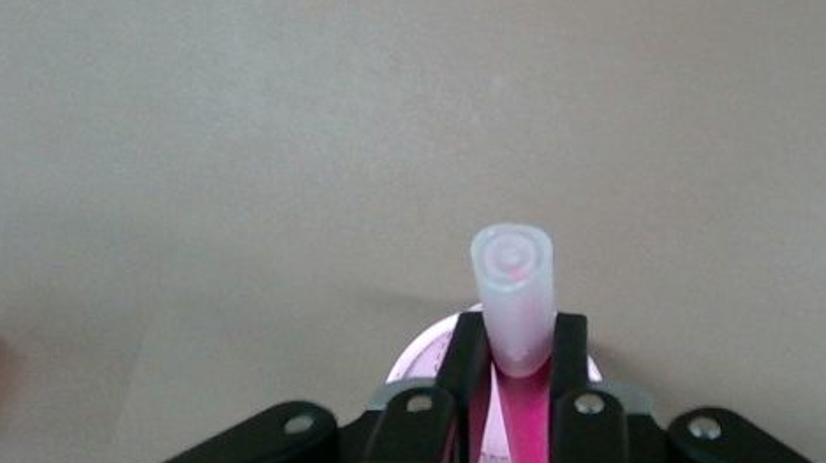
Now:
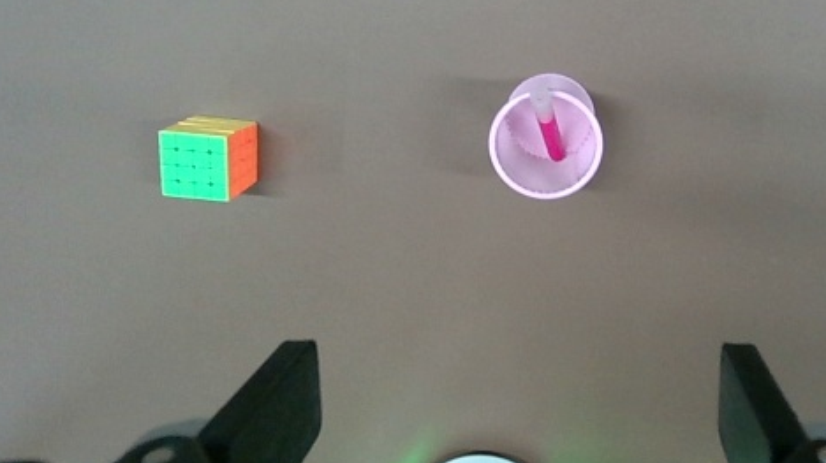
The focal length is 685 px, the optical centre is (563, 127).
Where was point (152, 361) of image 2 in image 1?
out of view
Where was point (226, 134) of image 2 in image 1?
out of view
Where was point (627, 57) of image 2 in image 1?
[655, 285]
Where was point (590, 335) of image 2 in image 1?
out of view
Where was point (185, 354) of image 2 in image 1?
out of view
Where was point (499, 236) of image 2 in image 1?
out of view
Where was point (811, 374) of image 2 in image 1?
out of view
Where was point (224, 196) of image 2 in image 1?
out of view
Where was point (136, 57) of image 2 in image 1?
out of view
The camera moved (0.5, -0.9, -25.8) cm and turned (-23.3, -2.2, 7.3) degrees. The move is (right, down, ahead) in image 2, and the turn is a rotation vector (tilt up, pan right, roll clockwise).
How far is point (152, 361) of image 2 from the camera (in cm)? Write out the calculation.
Match in image 1: out of view, so can't triangulate
Depth by eye ≈ 70.2 cm
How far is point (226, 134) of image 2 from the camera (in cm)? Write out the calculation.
Match in image 1: out of view, so can't triangulate
Depth by eye ≈ 59.4 cm
